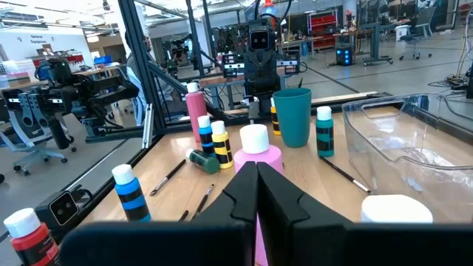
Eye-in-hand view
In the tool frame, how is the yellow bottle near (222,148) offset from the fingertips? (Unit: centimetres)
left 3.7 centimetres, then down 15.1 centimetres, then forward 35.6 centimetres
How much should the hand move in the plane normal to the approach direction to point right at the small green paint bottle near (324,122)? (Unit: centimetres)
right 16.2 centimetres, then down 9.3 centimetres
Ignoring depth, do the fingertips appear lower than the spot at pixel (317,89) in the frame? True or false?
true
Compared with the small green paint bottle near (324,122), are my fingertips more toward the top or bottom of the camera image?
bottom
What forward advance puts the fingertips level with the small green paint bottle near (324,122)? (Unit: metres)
0.351 metres
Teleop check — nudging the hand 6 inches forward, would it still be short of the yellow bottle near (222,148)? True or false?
true
